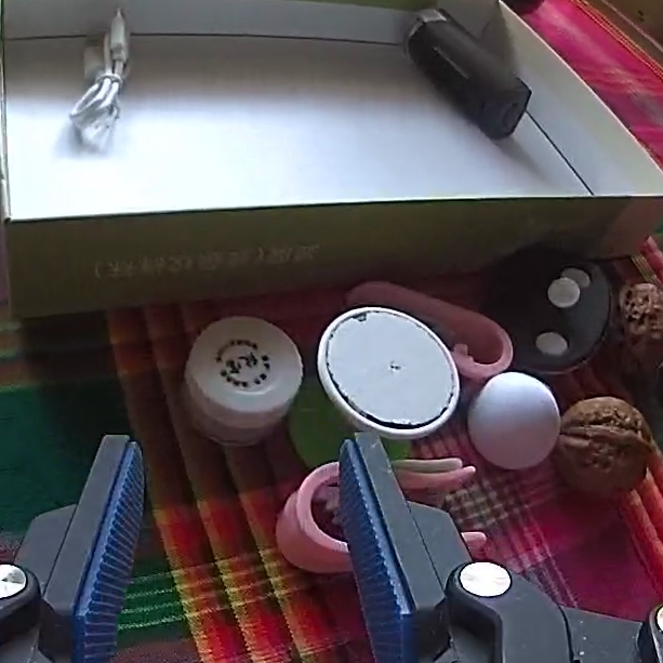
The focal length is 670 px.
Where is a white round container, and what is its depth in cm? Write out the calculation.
Location: (247, 370)
Endpoints: (212, 439), (266, 321)
Size in pixels = √((266 − 212)² + (439 − 321)²) = 130 px
Real size ≈ 3.1 cm
Depth = focal length × real size ÷ size in pixels = 670 × 3.1 ÷ 130 = 16.0 cm
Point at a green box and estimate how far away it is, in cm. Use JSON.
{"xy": [277, 150], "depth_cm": 23.3}
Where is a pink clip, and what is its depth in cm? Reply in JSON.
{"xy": [468, 331], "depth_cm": 17.9}
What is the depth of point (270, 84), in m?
0.26
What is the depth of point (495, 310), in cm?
19.7
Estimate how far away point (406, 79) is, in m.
0.28
